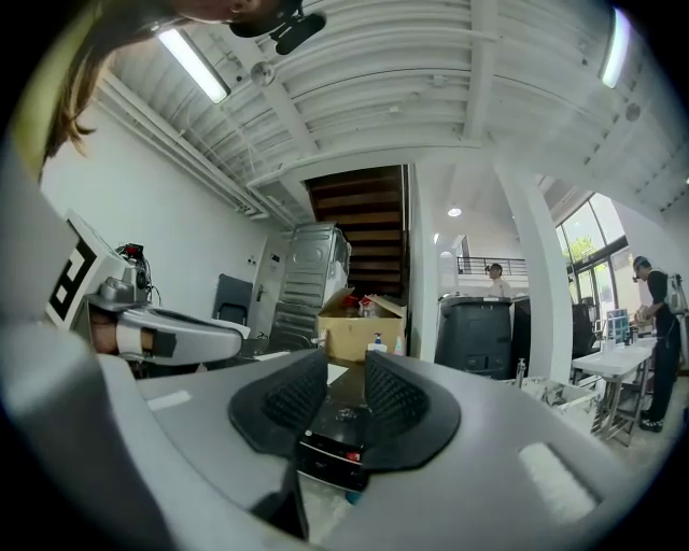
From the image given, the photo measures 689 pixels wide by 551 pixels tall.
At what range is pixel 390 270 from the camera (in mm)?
2619

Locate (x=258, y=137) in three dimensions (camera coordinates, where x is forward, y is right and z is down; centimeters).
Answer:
(143.8, -103.2, -158.1)

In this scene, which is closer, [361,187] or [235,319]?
[361,187]

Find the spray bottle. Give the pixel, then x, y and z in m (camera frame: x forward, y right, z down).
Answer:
(398, 344), at (0.632, 0.217, 0.306)

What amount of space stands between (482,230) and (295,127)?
6736 mm

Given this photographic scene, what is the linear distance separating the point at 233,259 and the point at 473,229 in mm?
7266

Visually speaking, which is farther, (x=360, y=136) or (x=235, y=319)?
(x=235, y=319)

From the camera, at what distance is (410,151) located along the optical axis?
4.239 ft

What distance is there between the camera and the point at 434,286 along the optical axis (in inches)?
41.91

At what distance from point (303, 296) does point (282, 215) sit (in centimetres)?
180.4

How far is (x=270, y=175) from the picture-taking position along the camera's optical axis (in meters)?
1.72

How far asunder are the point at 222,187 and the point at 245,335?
2.12 metres

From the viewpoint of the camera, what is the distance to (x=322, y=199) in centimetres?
220.2

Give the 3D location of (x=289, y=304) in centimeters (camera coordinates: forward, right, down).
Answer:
(142.2, -53.0, 29.1)

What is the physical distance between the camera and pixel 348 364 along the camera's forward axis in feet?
2.73

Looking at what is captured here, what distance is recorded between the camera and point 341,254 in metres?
1.68

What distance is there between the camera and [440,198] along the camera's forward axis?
458.1cm

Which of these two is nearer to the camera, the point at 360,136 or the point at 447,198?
the point at 360,136
